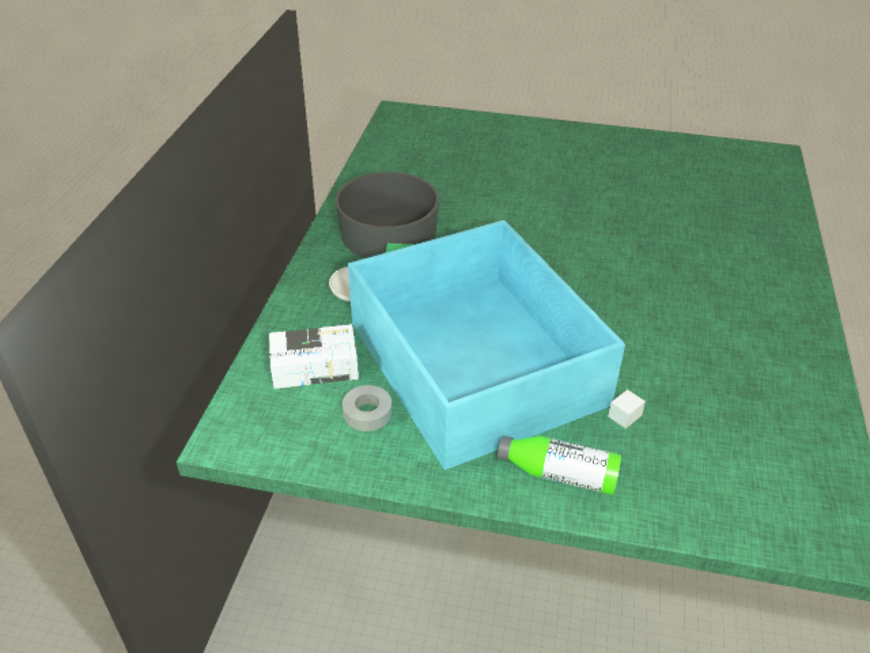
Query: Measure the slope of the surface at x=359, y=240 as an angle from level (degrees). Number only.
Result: 85
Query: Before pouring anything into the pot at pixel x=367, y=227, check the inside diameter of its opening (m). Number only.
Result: 0.160
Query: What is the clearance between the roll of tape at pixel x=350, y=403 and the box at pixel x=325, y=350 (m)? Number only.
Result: 0.032
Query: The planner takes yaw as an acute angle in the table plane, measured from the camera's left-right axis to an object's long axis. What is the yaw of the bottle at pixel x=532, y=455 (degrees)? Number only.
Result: 17
